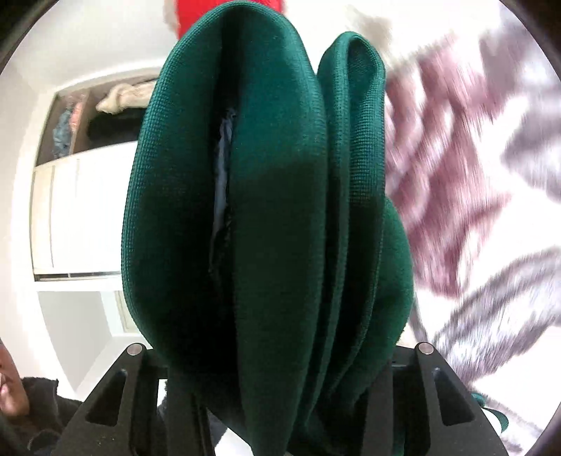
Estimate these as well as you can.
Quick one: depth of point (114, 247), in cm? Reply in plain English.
The camera is separated from point (114, 247) by 165.7 cm.

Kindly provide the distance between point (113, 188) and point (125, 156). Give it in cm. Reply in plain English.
The estimated distance from point (125, 156) to point (113, 188) is 31.6 cm.

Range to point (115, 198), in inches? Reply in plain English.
Relative to the camera, point (115, 198) sits at a depth of 64.5 in.

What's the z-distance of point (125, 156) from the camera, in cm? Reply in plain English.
Along the camera's viewing axis, point (125, 156) is 167.4 cm out.

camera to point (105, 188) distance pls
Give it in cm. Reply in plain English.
The distance between the lens and point (105, 188) is 159.8 cm.

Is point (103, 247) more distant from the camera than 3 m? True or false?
False.

